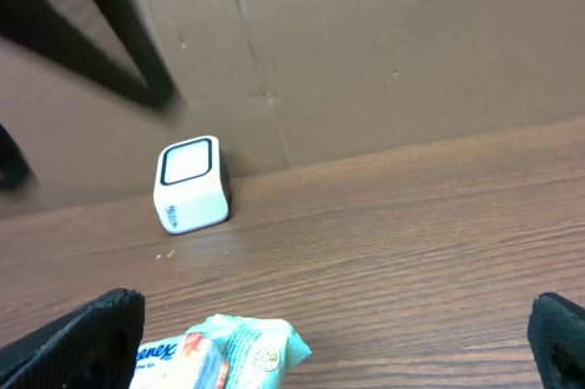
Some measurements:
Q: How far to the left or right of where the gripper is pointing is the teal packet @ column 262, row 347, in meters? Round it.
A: Roughly 0.03m to the left for the teal packet @ column 262, row 347.
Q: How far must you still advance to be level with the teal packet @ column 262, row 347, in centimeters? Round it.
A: Approximately 6cm.
